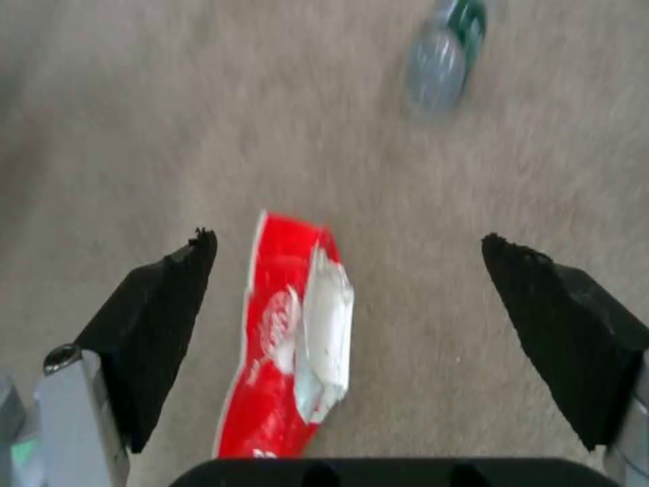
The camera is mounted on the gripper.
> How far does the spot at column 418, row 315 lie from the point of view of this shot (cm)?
29.5 centimeters
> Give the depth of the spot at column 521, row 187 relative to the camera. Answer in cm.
32.6 centimeters
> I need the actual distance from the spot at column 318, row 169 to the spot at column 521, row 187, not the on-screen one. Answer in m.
0.204 meters
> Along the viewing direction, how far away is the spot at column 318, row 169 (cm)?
34.3 centimeters
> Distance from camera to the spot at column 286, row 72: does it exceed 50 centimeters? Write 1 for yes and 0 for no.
0
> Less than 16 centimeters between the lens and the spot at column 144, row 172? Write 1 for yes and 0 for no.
0
